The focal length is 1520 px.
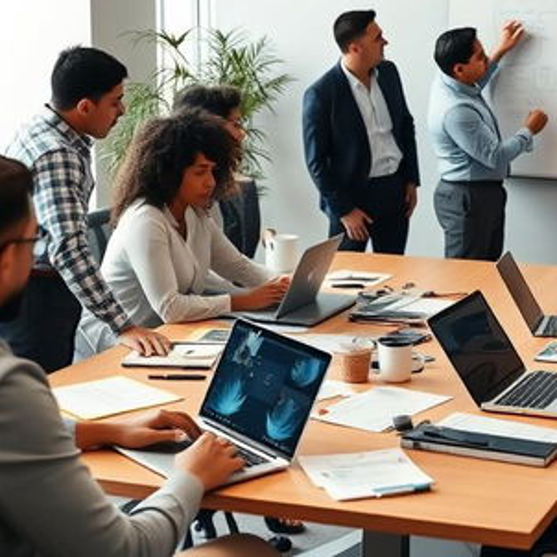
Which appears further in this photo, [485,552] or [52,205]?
[52,205]

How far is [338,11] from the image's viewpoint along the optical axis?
25.8 feet

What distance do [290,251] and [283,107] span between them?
3265 millimetres

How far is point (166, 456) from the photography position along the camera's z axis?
9.94 ft

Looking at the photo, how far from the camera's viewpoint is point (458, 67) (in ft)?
21.7

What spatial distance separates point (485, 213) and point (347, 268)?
179cm

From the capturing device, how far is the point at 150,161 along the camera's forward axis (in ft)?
14.1

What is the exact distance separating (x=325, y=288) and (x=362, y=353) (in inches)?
44.5

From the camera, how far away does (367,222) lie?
660cm

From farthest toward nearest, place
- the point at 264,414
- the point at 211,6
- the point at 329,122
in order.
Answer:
the point at 211,6, the point at 329,122, the point at 264,414

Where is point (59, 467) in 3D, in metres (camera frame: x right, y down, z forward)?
(-0.31, 0.27, 2.20)

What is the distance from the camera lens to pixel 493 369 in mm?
3517

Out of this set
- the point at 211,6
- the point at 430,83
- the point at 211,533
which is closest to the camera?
the point at 211,533

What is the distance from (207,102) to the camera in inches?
202

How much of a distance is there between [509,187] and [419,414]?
4492 mm

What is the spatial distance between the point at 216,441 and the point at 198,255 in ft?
5.79

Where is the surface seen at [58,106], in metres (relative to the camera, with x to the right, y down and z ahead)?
(-0.65, -0.51, 4.50)

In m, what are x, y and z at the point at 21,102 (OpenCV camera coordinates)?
(-1.19, -0.82, 7.13)

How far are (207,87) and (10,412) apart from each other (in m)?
3.14

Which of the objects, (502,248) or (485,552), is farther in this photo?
(502,248)

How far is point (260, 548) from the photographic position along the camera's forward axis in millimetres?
2852

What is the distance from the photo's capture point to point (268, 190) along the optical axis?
8.23m

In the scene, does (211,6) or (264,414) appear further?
(211,6)
